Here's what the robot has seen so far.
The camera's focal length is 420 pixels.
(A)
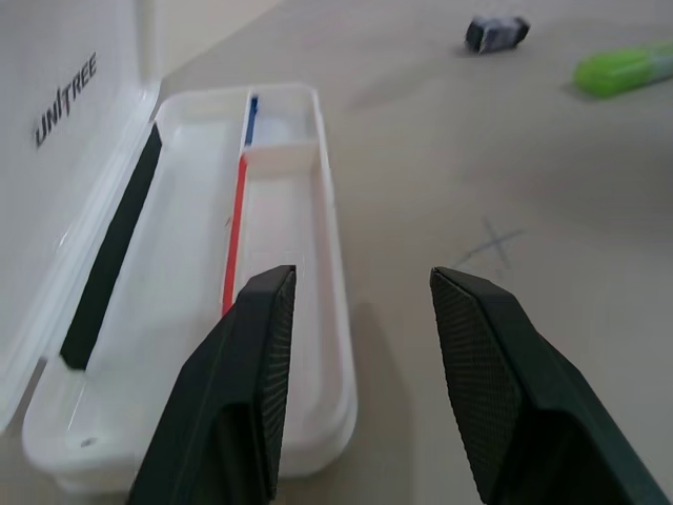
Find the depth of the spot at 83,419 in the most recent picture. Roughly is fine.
approximately 11 cm
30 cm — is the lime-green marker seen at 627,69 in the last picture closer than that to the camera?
yes
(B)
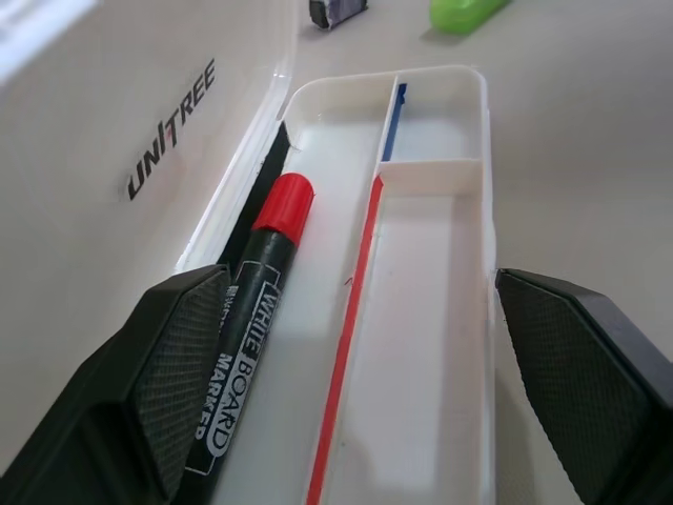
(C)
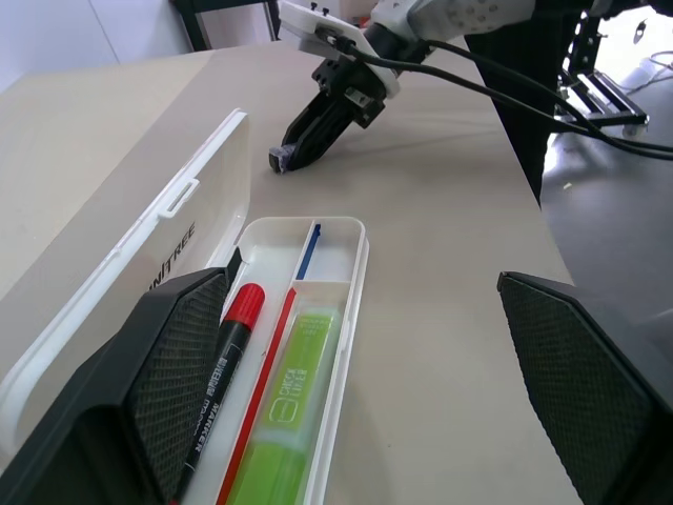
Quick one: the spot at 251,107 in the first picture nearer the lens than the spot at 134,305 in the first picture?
no
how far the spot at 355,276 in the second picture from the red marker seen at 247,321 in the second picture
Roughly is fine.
approximately 4 cm
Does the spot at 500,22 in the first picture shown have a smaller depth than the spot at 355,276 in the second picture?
no
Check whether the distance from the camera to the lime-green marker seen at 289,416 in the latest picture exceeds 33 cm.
no
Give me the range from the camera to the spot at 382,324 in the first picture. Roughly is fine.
approximately 12 cm
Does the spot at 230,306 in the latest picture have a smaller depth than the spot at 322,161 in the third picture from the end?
no
